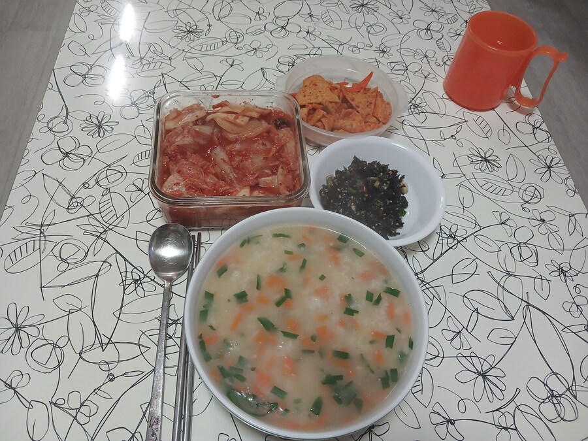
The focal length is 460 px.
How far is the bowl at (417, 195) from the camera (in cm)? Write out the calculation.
Opposite edges: (316, 156), (442, 218)
True size ≈ 14.8 cm
Size in the image = √((442 − 316)² + (218 − 156)²) = 140 px
Distance from the camera = focal length × true size ÷ size in the image = 460 × 14.8 ÷ 140 = 48.6 cm
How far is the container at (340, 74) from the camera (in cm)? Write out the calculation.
Opposite edges: (275, 89), (404, 90)
True size ≈ 15.6 cm
Size in the image = √((404 − 275)² + (90 − 89)²) = 129 px
Distance from the camera = focal length × true size ÷ size in the image = 460 × 15.6 ÷ 129 = 55.6 cm
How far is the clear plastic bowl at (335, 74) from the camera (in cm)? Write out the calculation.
Opposite edges: (274, 88), (403, 88)
True size ≈ 15.6 cm
Size in the image = 403 − 274 = 129 px
Distance from the camera = focal length × true size ÷ size in the image = 460 × 15.6 ÷ 129 = 55.6 cm
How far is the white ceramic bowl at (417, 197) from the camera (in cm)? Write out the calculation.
Opposite edges: (317, 155), (442, 217)
True size ≈ 14.7 cm
Size in the image = √((442 − 317)² + (217 − 155)²) = 140 px
Distance from the camera = focal length × true size ÷ size in the image = 460 × 14.7 ÷ 140 = 48.3 cm
